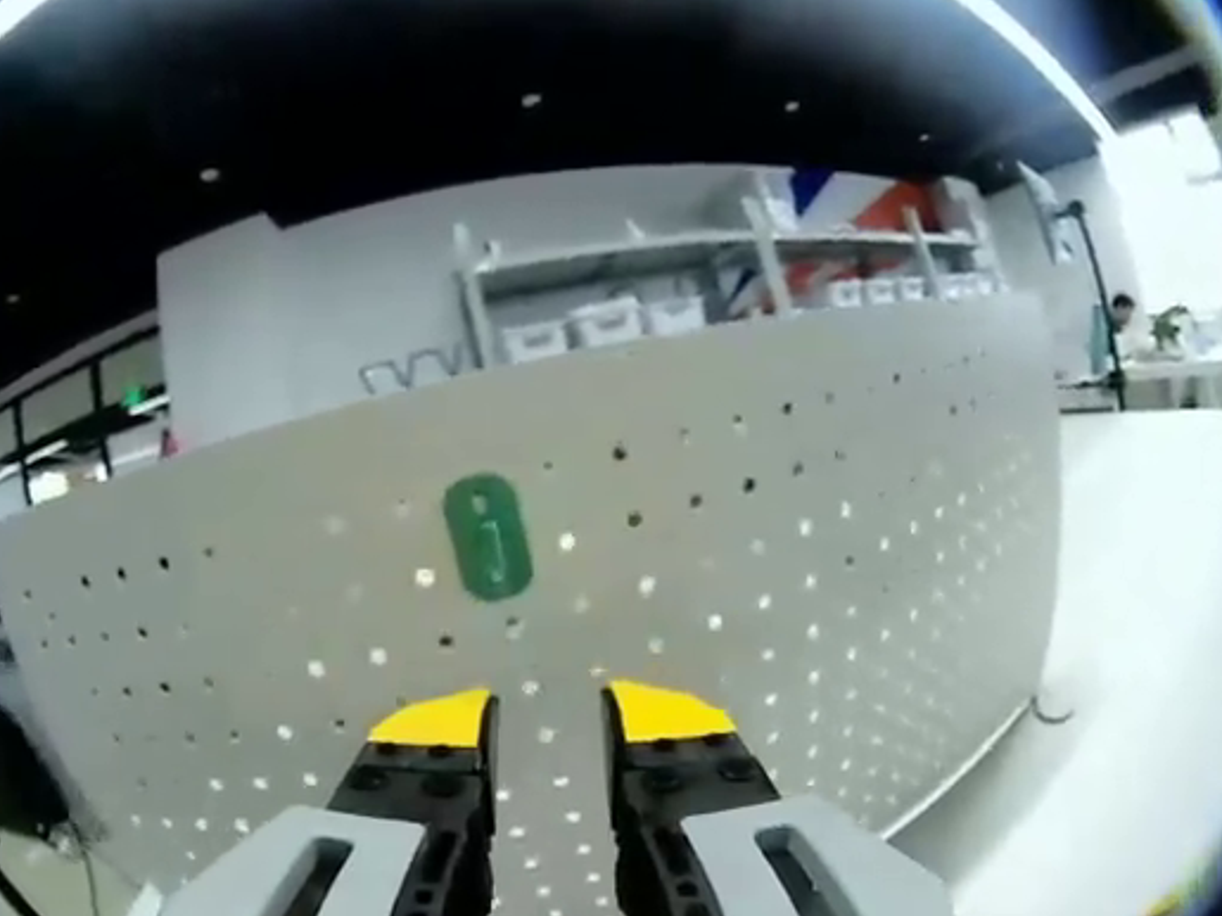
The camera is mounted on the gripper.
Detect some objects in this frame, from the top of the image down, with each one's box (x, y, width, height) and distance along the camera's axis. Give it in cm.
1. metal shelf rack: [456, 183, 524, 185]; 223.8 cm
2. white storage bin: [823, 280, 41, 28]; 246.7 cm
3. white storage bin: [645, 297, 62, 40]; 222.0 cm
4. white storage bin: [569, 297, 76, 49]; 206.8 cm
5. white storage bin: [501, 320, 68, 43]; 206.7 cm
6. green plastic tag: [444, 475, 90, 125]; 17.2 cm

